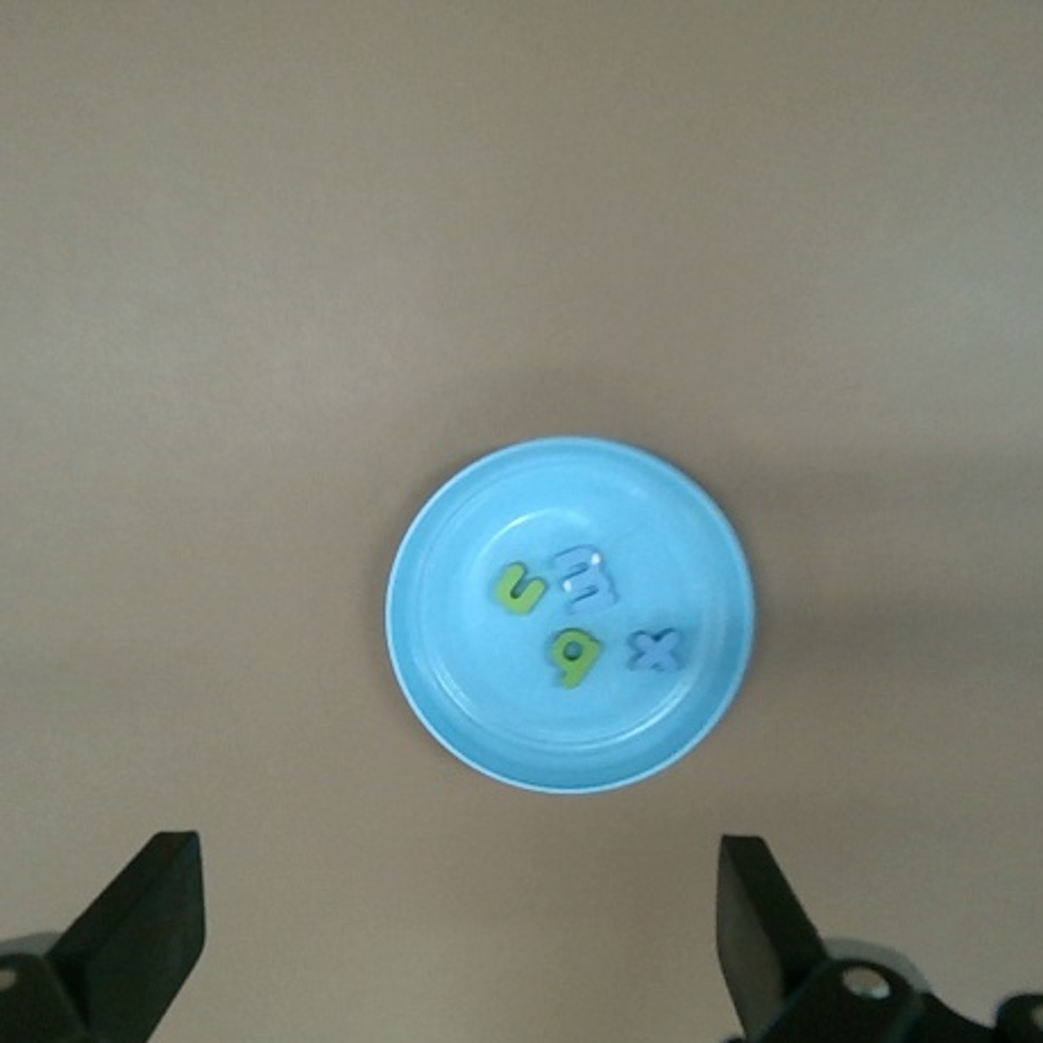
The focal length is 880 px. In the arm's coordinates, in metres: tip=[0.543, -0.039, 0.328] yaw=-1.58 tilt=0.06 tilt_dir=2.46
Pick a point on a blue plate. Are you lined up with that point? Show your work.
Blue plate: at (570, 595)
Going straight down, the gripper lands at: (518, 586)
Offset right in the image ≈ 0.029 m
Offset up in the image ≈ -0.006 m
Image right, in the arm's axes = (cos(yaw), sin(yaw)) = (cos(-1.58), sin(-1.58)) = (-0.009, -1.000)
Image up, in the arm's axes = (-sin(yaw), cos(yaw)) = (1.000, -0.009)
Move = offset right × image right + offset up × image up = 0.029 × (-0.009, -1.000) + (-0.006) × (1.000, -0.009) = (-0.006, -0.029) m
Goal = tip + move = (0.543, -0.039) + (-0.006, -0.029) = (0.537, -0.068) m
Distance to move = √((-0.006)² + (-0.029)²) = 0.030 m
Lined up (within 0.02 m)? 0.030 ≥ 0.02, so no
